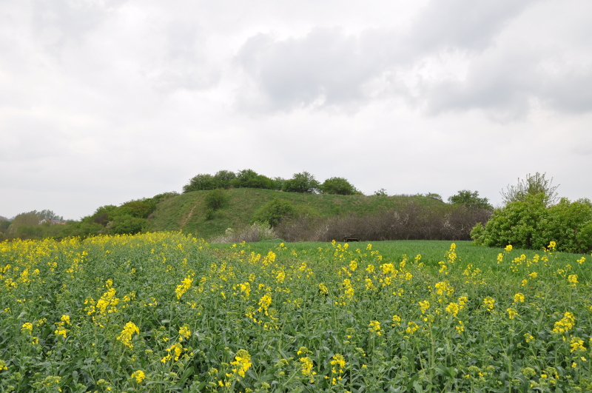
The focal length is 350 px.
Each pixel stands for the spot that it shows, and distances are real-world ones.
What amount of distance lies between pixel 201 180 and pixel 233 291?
1927 inches

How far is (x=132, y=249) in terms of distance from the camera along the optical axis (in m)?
10.9

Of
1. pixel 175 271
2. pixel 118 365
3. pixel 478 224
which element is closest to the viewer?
pixel 118 365

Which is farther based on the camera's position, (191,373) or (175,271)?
(175,271)

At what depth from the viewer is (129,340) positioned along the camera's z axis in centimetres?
298

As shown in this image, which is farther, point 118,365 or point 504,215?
point 504,215

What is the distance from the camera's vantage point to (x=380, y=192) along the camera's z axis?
4931cm

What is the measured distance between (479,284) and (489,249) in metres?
6.77

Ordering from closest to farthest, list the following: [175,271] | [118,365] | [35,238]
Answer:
[118,365] → [175,271] → [35,238]

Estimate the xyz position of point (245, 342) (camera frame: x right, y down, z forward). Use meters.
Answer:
(-0.48, 1.37, 3.26)

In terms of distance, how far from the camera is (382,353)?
2.86 m

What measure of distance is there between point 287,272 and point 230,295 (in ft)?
4.55

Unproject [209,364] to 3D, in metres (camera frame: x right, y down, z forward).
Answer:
(-0.82, 1.59, 3.30)

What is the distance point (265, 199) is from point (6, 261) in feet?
116

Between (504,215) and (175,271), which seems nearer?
(175,271)

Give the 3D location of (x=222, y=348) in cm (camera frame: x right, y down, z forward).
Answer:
(-71, 147, 336)

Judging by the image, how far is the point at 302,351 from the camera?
2785mm

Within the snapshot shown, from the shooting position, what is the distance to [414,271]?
21.1 ft

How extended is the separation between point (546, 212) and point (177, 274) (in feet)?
41.1

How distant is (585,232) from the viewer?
10.8 meters

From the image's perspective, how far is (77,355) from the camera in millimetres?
3303

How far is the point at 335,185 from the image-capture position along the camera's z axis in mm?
51188

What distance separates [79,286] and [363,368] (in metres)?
4.64
